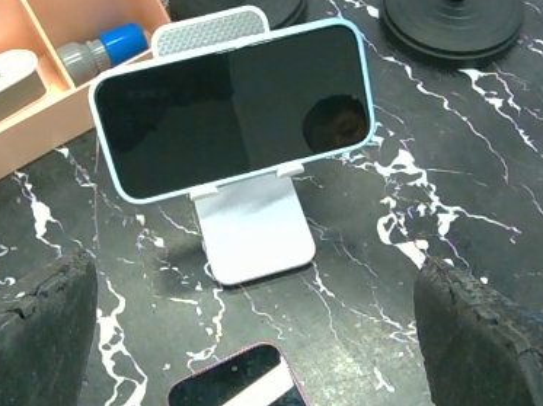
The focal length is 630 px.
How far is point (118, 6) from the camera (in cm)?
46.7
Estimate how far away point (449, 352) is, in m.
0.123
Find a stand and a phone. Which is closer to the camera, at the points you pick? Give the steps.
Stand: pixel (252, 230), depth ≈ 40.3 cm
Phone: pixel (233, 109), depth ≈ 34.4 cm
Depths: 34.4 < 40.3
Answer: phone
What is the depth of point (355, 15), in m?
0.507
